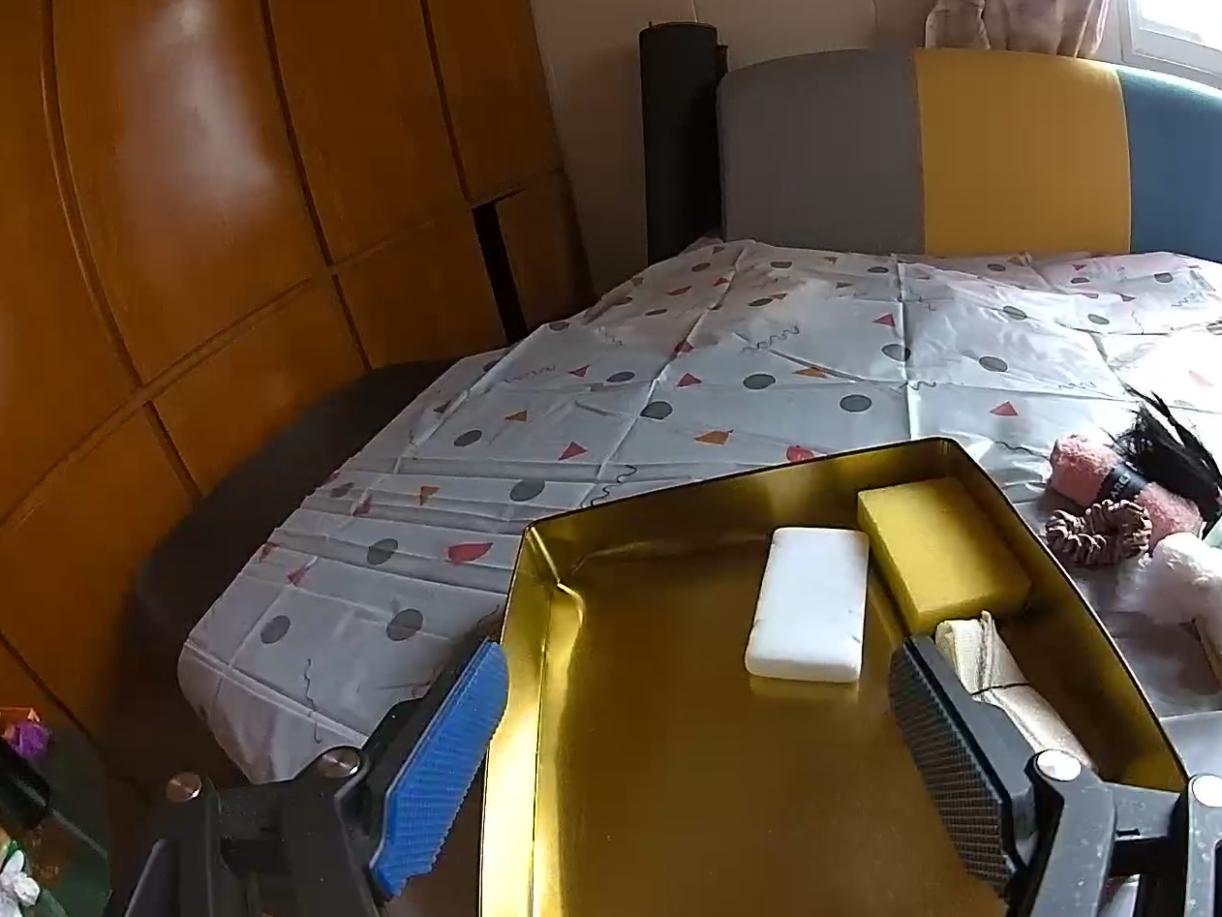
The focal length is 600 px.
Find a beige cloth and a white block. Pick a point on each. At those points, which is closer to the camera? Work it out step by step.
Beige cloth: pixel (976, 651), depth ≈ 25.2 cm
White block: pixel (809, 621), depth ≈ 29.4 cm
Compare the depths: 25.2 < 29.4
Closer: beige cloth
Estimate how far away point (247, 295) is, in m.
0.670
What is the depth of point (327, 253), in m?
0.799
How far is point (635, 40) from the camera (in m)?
1.121
